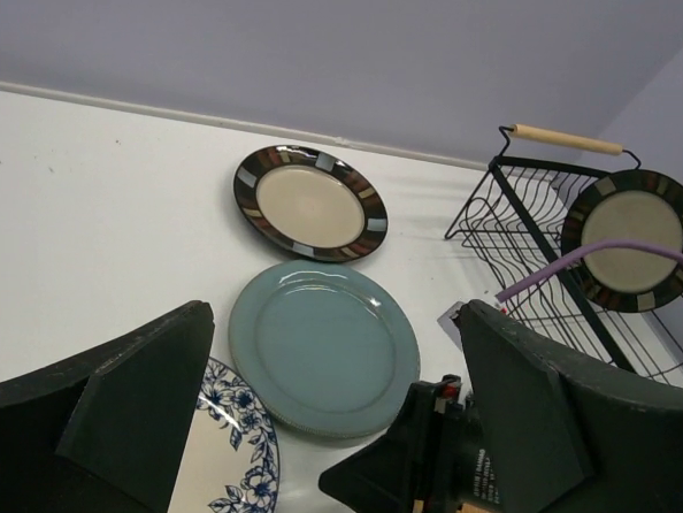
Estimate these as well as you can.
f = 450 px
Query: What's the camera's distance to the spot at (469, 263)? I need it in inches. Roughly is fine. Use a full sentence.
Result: The spot at (469, 263) appears at a camera distance of 27 in.
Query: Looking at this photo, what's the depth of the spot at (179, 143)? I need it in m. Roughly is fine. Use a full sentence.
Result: The z-distance from the camera to the spot at (179, 143) is 0.64 m.
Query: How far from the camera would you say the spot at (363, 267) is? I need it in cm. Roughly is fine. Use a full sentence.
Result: The spot at (363, 267) appears at a camera distance of 61 cm.
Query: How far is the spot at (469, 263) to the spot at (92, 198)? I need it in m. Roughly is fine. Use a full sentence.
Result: In the real scene, the spot at (469, 263) and the spot at (92, 198) are separated by 0.52 m, point to point.
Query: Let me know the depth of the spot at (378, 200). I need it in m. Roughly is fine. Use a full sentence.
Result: From the viewpoint of this photo, the spot at (378, 200) is 0.68 m away.
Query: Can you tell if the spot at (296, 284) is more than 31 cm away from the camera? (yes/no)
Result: yes
